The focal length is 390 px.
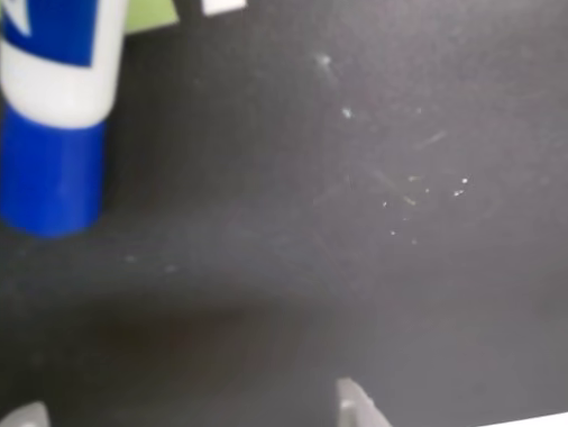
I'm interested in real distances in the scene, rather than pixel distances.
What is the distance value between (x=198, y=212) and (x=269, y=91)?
35mm

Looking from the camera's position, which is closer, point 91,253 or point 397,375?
point 91,253

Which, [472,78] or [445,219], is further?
[445,219]

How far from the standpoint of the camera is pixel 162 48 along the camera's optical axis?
7.5cm

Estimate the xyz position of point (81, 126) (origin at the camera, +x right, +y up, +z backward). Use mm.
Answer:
(-34, 15, -69)

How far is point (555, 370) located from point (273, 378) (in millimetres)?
107

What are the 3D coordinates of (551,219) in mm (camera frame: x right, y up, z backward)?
(71, -2, -99)

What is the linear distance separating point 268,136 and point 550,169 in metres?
0.07

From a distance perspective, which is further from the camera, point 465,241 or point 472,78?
point 465,241

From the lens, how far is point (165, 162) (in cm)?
8.9

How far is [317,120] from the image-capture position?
0.08m

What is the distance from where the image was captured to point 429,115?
83mm

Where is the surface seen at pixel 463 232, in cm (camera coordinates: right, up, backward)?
(4.8, -0.5, -10.2)

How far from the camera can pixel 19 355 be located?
130mm

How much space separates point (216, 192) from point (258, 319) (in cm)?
4.8

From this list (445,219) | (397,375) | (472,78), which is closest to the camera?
(472,78)

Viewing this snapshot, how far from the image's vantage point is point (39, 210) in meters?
0.08

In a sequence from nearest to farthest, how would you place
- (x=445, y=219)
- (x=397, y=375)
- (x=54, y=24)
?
1. (x=54, y=24)
2. (x=445, y=219)
3. (x=397, y=375)

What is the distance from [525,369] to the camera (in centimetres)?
14.1

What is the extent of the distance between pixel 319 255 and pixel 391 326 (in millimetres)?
40

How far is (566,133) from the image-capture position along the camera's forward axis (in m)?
0.09

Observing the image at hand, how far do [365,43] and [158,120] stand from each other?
45 millimetres

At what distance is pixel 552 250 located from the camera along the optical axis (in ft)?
0.35
